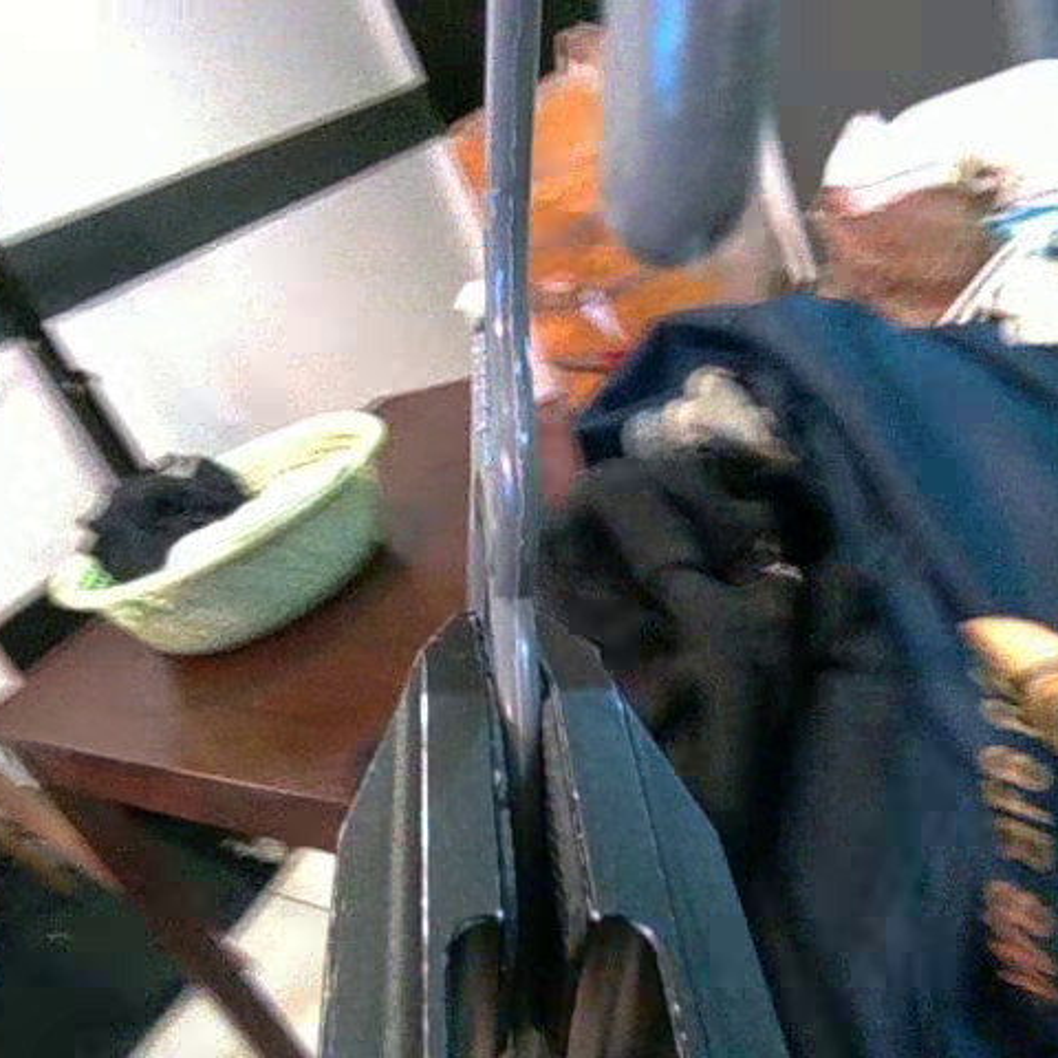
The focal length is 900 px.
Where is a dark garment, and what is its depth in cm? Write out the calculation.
Position in the image: (150, 512)
Edges: (98, 557), (217, 466)
Size in pixels = √((217 − 98)² + (557 − 466)²) = 150 px
Actual size ≈ 13.0 cm
Depth = focal length × actual size / size in pixels = 900 × 13.0 / 150 = 78.0 cm
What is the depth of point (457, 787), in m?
0.076
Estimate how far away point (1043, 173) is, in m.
0.513
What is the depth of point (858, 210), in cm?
54.3
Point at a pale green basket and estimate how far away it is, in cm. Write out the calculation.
Position in the image: (239, 578)
Edges: (123, 627), (374, 460)
Size in pixels = √((374 − 123)² + (627 − 460)²) = 301 px
Actual size ≈ 22.5 cm
Depth = focal length × actual size / size in pixels = 900 × 22.5 / 301 = 67.3 cm
